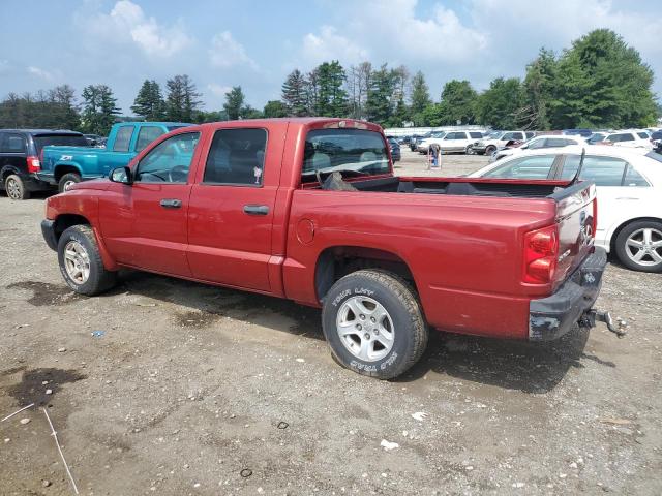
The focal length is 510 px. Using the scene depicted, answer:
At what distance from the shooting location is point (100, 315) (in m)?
5.04

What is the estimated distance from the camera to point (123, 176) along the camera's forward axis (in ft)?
16.0

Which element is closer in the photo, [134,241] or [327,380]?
[327,380]

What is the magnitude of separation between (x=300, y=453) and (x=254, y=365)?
45.8 inches

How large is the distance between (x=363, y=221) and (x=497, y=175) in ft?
13.8

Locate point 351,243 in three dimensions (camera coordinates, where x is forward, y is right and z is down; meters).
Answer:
(3.55, 0.14, -0.03)

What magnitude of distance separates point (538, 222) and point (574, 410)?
50.8 inches

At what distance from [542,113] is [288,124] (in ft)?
226

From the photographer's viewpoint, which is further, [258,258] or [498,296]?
[258,258]

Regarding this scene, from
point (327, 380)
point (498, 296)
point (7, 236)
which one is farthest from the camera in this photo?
point (7, 236)

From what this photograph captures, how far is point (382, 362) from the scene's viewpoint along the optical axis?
3.57 m

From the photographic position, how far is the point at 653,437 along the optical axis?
2.97 m

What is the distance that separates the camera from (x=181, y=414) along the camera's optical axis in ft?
10.8

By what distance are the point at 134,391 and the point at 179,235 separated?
1465 mm

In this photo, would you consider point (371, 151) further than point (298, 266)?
Yes

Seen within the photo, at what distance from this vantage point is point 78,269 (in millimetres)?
5574

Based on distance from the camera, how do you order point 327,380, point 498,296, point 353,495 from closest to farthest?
point 353,495 < point 498,296 < point 327,380

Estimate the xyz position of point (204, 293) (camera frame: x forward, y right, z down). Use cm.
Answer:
(565, -139, 51)

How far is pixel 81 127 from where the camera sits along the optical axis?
7525 cm

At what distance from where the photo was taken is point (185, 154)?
4578 millimetres

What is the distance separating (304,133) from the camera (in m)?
3.98

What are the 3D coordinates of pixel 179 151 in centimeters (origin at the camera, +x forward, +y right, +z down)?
(459, -135, -86)

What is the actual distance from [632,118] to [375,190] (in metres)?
75.2
